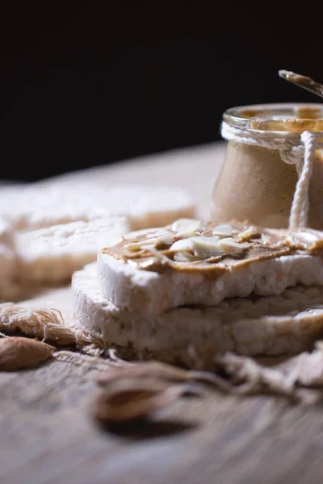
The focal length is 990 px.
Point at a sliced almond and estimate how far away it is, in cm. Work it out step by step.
Pixel: (206, 247)
Edges: (187, 239), (224, 251)
Apparent size = √((224 − 187)² + (251 − 239)²) = 39 px
Actual size ≈ 1.3 cm
Depth = focal length × actual size ÷ apparent size = 990 × 1.3 ÷ 39 = 33.0 cm
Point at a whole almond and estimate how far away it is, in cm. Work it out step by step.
Pixel: (134, 399)
Edges: (92, 409), (186, 388)
Apparent size = √((186 − 92)² + (409 − 388)²) = 96 px
Actual size ≈ 2.7 cm
Depth = focal length × actual size ÷ apparent size = 990 × 2.7 ÷ 96 = 27.8 cm
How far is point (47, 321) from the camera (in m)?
0.337
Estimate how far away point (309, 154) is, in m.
0.349
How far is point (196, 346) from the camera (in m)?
0.308
